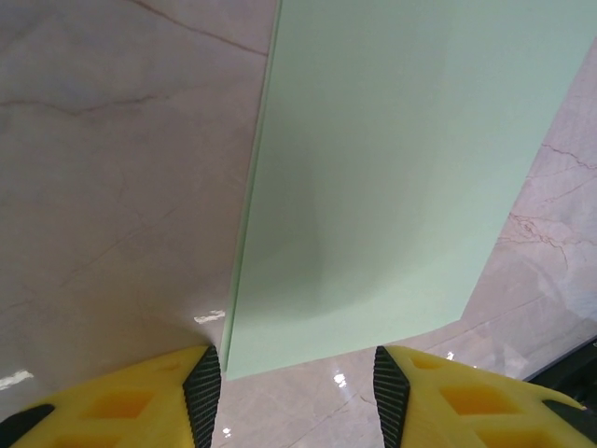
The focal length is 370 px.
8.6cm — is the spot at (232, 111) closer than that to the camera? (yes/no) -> Yes.
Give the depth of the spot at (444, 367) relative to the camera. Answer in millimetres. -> 75
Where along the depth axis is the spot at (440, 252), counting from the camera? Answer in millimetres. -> 119
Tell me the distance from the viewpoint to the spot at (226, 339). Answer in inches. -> 4
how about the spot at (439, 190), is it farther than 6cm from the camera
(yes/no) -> Yes.
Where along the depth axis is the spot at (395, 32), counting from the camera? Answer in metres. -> 0.07
